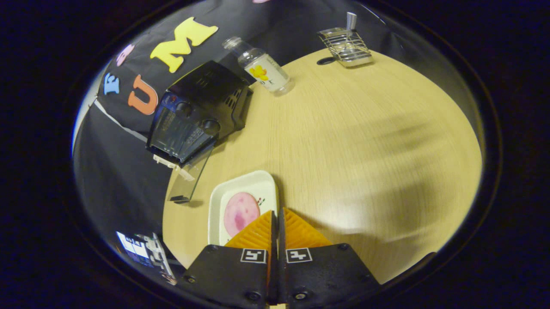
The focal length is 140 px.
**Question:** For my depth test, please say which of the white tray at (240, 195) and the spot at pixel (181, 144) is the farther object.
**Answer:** the spot at pixel (181, 144)

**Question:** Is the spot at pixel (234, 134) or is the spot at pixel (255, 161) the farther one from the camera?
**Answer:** the spot at pixel (234, 134)

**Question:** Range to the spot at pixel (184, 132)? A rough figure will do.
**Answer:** 48 cm

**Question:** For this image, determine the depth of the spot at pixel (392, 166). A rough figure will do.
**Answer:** 9 cm

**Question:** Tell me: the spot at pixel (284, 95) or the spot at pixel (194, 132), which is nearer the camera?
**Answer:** the spot at pixel (284, 95)

